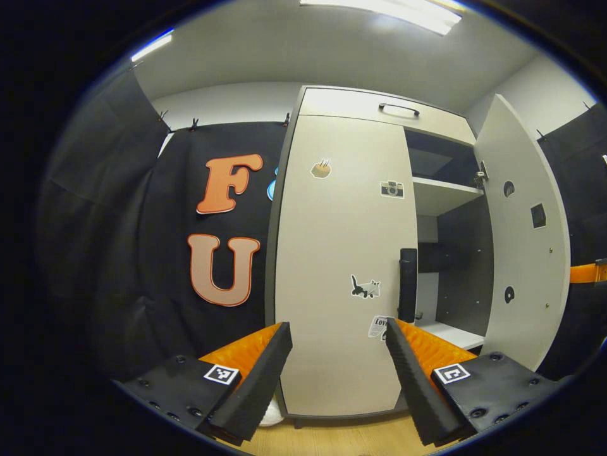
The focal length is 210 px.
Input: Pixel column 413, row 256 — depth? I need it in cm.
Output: 28.9 cm
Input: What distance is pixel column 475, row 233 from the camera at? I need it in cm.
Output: 41.5 cm
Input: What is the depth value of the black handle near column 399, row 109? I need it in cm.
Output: 42.5 cm
